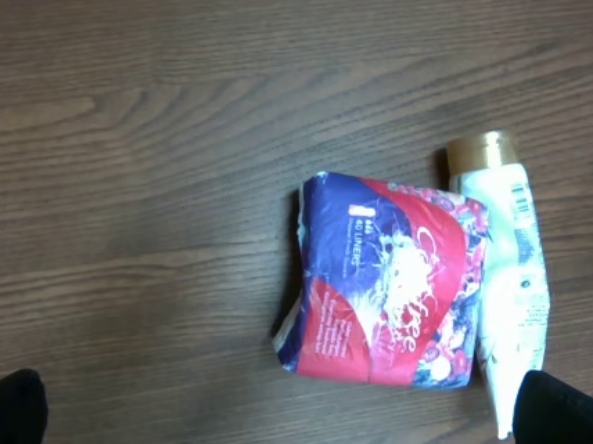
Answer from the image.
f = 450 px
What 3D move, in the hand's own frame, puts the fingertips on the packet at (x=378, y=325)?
Right 6.5 centimeters, then down 9.9 centimeters, then forward 15.6 centimeters.

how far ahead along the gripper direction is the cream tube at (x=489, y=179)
22.7 centimeters.

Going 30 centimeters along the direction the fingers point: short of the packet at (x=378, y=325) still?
No.

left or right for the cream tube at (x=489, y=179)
Right.

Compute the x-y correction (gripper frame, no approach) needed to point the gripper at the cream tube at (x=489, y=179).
Right 14.9 centimeters, then down 2.8 centimeters.

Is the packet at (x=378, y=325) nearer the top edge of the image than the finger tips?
Yes.

